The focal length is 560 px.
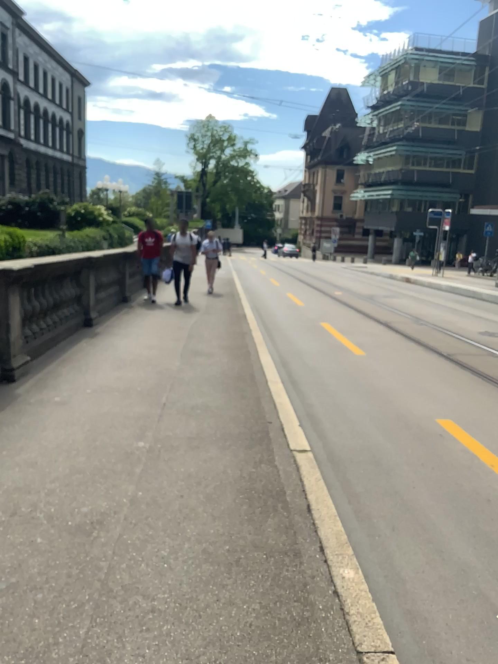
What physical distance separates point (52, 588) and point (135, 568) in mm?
362

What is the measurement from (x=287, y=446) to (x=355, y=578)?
1.65 metres

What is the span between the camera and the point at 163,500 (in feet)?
10.5

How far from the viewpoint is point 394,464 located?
168 inches

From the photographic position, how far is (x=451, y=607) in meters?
2.56

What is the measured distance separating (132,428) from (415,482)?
2152 millimetres

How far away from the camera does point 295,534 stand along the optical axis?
295 centimetres

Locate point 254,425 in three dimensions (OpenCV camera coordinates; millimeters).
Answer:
(52, 848, 4703)

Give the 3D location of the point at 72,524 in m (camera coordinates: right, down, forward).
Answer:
(-0.91, 1.03, 2.88)

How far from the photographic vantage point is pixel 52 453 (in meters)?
3.77

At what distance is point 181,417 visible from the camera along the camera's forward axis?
473 cm

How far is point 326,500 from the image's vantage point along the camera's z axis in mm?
3387

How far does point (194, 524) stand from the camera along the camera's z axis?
2.97 metres

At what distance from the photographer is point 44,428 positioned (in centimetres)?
424

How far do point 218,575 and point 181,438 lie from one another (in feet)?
5.85

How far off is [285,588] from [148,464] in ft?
4.98

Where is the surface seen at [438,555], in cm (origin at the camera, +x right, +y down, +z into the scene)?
(102, 123, 298)
